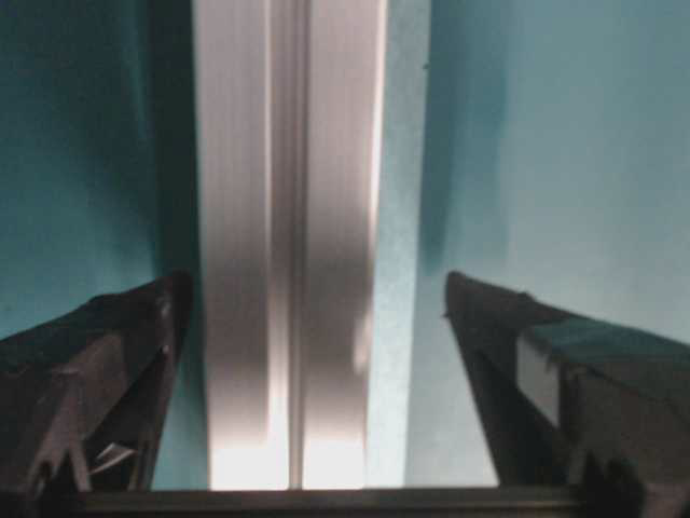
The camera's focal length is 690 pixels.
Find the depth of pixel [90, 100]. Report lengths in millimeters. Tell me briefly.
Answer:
Along the camera's viewing axis, pixel [90, 100] is 149 mm out.
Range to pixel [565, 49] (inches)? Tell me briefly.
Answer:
The camera sees pixel [565, 49] at a depth of 5.8 in.
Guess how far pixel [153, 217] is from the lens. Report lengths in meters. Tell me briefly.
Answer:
In this image, the depth of pixel [153, 217] is roughly 0.156 m.
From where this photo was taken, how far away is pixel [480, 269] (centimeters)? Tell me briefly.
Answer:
The range from the camera to pixel [480, 269] is 16.1 cm.
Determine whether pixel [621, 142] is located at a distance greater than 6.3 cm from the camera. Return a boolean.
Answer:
true
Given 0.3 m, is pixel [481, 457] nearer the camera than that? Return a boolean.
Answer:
true
